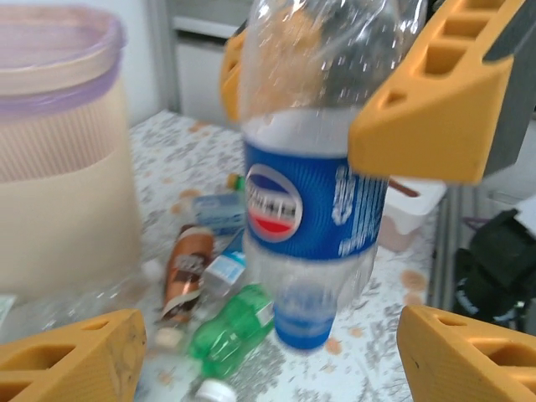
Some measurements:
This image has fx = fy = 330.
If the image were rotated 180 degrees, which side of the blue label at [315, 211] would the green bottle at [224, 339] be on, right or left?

right

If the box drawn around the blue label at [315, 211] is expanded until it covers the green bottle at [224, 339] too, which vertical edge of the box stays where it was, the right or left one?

right

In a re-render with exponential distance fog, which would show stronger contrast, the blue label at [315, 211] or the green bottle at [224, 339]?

the blue label

